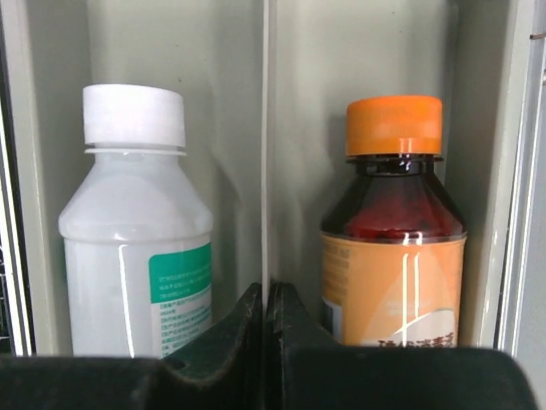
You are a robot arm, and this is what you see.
<question>hmm, the orange cap located at column 402, row 124... left of my hand or right?</question>
<answer>Right</answer>
<question>Give me the fingertip distance to the white bottle located at column 136, row 223. Round it. Spell it out.</question>
<answer>Two inches</answer>
<question>Please tell me the depth of the orange cap located at column 402, row 124 as seen from the camera. Round it. Spell it out.</question>
<answer>Four inches</answer>
